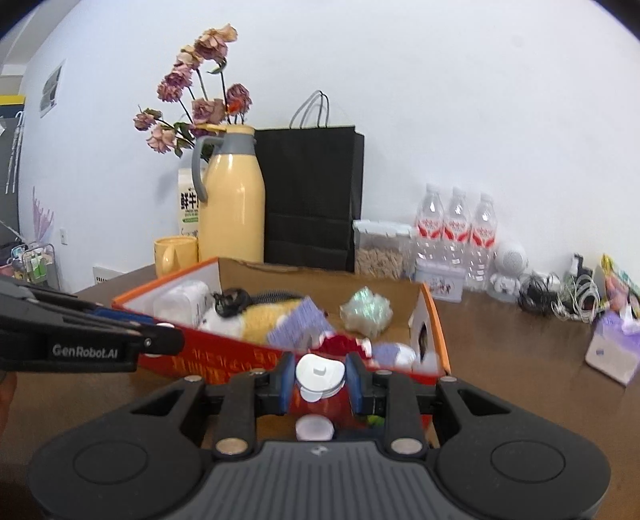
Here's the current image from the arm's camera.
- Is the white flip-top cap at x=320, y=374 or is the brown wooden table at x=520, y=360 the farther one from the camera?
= brown wooden table
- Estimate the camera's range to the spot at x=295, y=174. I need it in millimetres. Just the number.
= 615
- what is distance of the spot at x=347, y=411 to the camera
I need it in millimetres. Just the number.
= 222
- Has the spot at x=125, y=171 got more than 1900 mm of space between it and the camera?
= no
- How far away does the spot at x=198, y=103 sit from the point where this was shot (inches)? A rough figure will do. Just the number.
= 20
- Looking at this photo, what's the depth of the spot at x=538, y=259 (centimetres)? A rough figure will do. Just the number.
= 58
